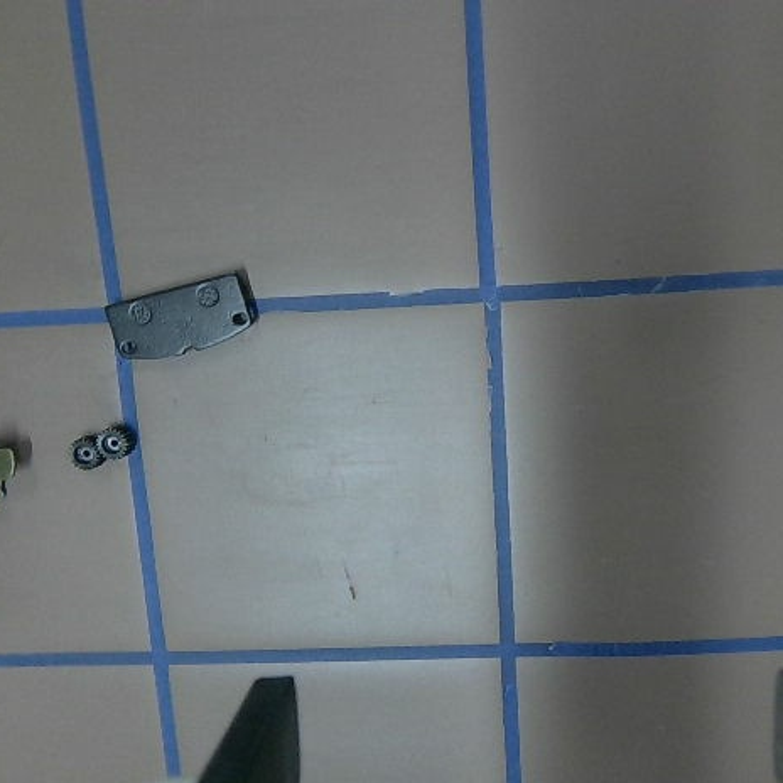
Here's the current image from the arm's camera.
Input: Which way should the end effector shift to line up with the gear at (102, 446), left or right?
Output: left
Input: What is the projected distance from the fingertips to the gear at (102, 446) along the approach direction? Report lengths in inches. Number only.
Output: 13.6
